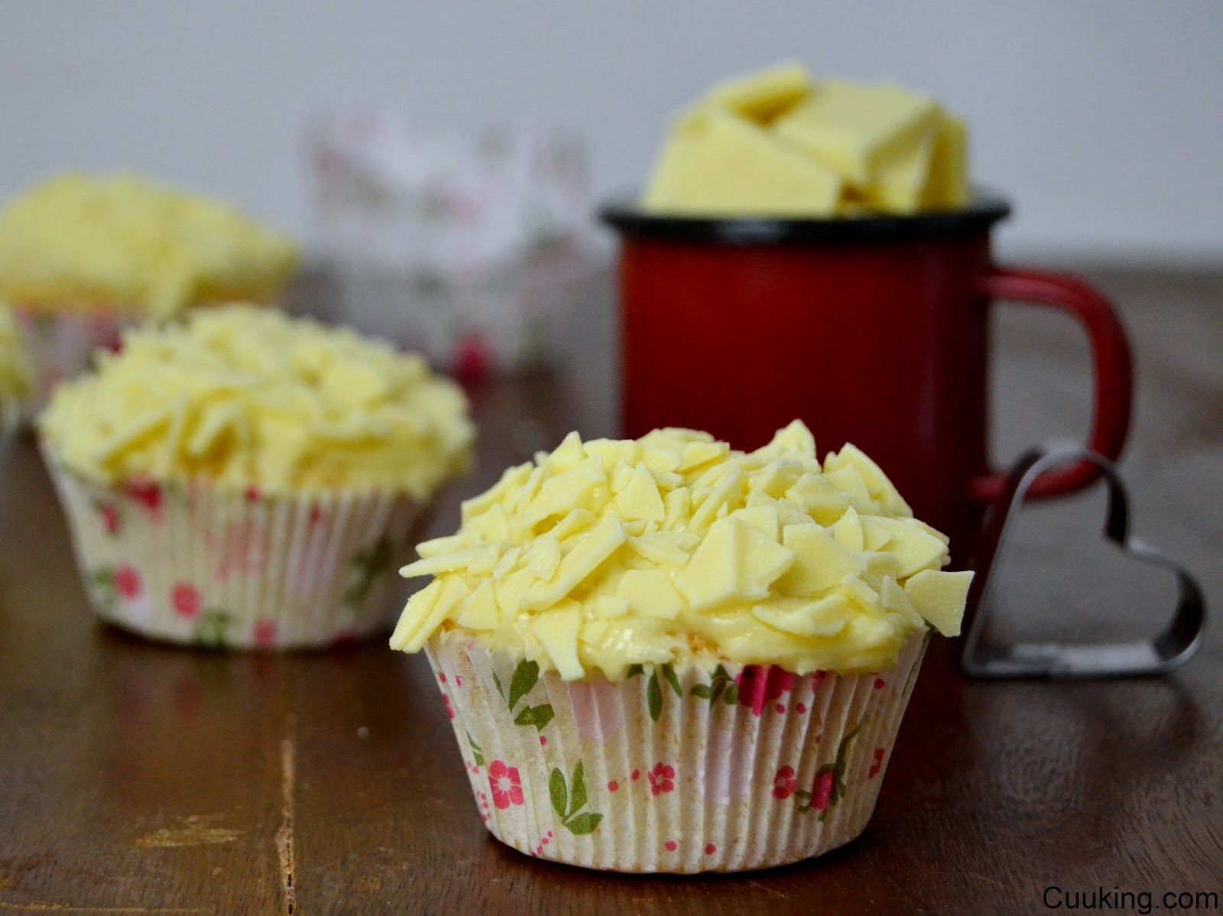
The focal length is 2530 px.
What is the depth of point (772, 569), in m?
0.334
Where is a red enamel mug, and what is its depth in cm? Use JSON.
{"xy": [849, 344], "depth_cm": 44.8}
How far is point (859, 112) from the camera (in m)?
0.458
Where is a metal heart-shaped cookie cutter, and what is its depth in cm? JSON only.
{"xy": [1067, 653], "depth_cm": 41.6}
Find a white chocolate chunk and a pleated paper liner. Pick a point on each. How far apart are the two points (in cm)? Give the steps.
White chocolate chunk: pixel (731, 565), depth: about 33.4 cm
Pleated paper liner: pixel (672, 758), depth: about 34.3 cm
Offset across the image: about 2.8 cm
Depth offset = 34.3 - 33.4 = 0.9 cm
Distance = sqrt(offset across the image^2 + depth offset^2) = sqrt(2.8^2 + 0.9^2) = 2.9 cm
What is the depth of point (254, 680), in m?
0.425
